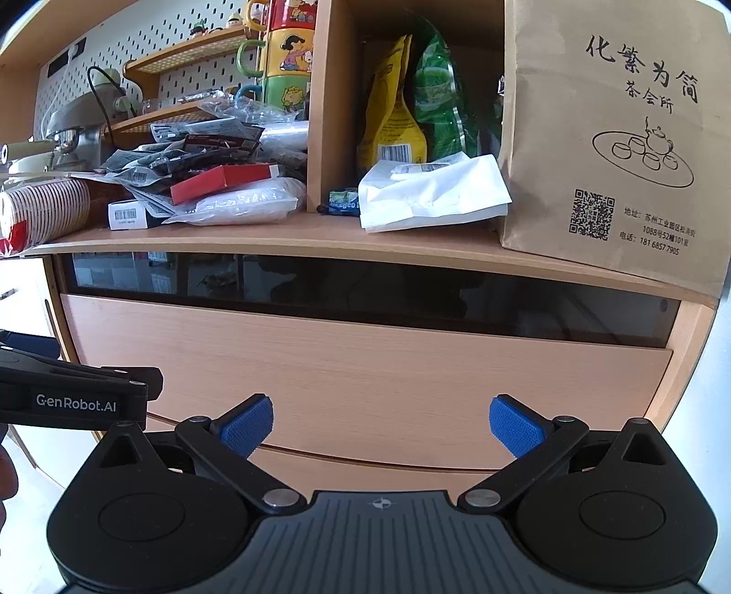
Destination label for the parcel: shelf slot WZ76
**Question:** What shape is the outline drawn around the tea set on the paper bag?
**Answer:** The outline around the tea set is an oval.

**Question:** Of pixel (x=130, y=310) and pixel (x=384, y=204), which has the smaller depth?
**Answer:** pixel (x=384, y=204)

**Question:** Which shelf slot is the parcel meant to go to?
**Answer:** The parcel is meant to go to shelf slot WZ76.

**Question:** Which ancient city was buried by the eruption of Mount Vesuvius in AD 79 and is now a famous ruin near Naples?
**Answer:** Pompeii

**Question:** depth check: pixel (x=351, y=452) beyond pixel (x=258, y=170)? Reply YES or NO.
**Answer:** YES

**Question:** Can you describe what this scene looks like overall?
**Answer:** A black gripper with blue pads on its jaws is in front of a light wood cabinet. The shelf above holds a cluttered pile of plastic packaging, some colourful bags and a large brown paper bag with Chinese writing, and a white pegboard is behind on the left.

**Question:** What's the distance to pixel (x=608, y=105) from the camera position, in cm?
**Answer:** 16.7 centimetres

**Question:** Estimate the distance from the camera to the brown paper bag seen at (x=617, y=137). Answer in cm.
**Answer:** 17.4 centimetres

